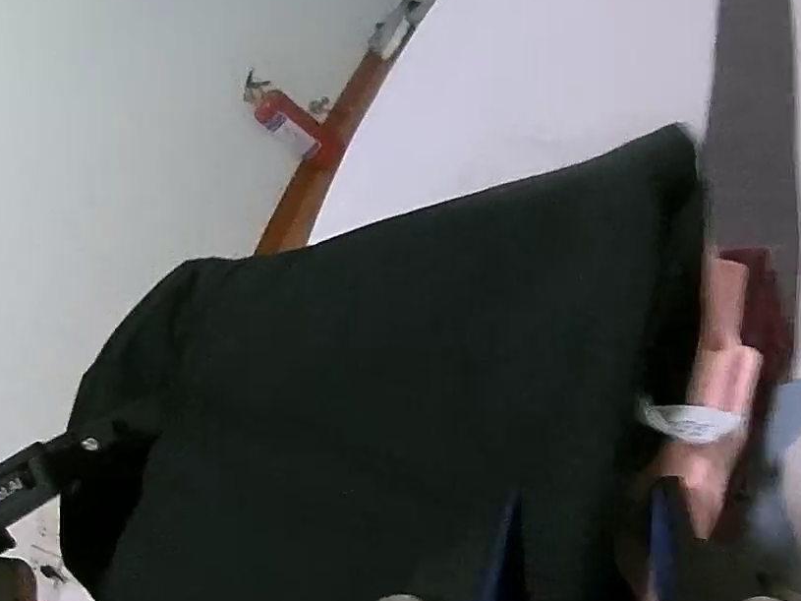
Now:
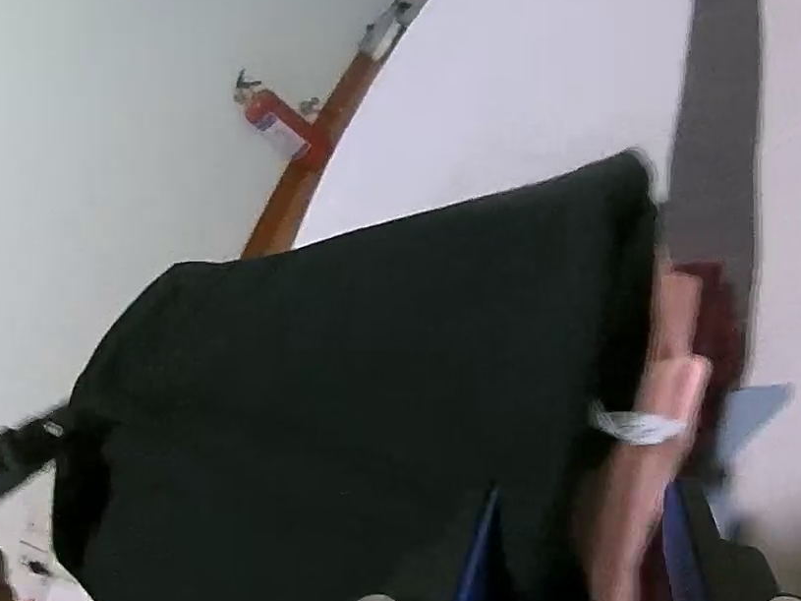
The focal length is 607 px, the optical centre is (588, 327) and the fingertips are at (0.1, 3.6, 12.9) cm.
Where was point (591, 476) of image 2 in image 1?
[639, 475]
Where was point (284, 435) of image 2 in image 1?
[302, 439]
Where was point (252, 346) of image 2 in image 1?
[266, 346]
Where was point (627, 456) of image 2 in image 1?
[678, 453]
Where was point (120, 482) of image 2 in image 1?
[149, 487]
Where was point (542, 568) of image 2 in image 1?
[588, 572]
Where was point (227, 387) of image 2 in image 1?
[240, 388]
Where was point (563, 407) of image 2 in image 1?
[607, 402]
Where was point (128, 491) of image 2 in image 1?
[154, 494]
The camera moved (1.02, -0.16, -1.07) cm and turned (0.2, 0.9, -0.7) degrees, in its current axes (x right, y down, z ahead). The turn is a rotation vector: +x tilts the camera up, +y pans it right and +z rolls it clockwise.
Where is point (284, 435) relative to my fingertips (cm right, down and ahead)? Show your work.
In image 1: (302, 439)
Lens distortion: too large to triangulate
Depth ~ 19.5 cm
Right of the camera ~ -10.8 cm
Down from the camera ~ 3.9 cm
Offset = (right, down, depth) - fingertips = (-10.8, 3.9, 19.5) - (0.1, 3.6, 12.9) = (-10.9, 0.3, 6.6) cm
Is that point where the fingertips would close? no
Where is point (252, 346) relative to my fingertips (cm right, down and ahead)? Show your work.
In image 1: (266, 346)
Lens distortion: too large to triangulate
Depth ~ 22.0 cm
Right of the camera ~ -13.7 cm
Down from the camera ~ 0.8 cm
Offset = (right, down, depth) - fingertips = (-13.7, 0.8, 22.0) - (0.1, 3.6, 12.9) = (-13.8, -2.8, 9.1) cm
Is that point where the fingertips would close? no
